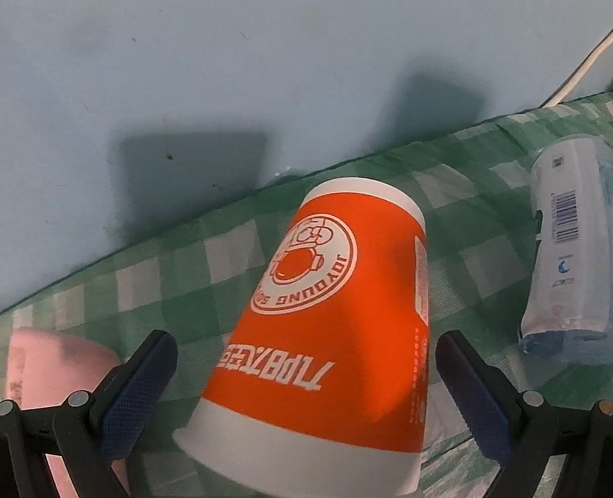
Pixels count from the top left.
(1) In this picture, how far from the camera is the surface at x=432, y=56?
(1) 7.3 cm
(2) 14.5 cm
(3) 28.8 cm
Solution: (2) 14.5 cm
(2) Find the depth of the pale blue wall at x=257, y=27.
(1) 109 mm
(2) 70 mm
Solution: (1) 109 mm
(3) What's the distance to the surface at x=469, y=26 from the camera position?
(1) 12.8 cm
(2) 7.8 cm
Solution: (1) 12.8 cm
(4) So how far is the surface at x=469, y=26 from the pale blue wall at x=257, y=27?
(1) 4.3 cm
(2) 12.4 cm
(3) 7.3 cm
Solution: (2) 12.4 cm
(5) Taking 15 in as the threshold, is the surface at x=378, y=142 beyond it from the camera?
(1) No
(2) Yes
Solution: (1) No
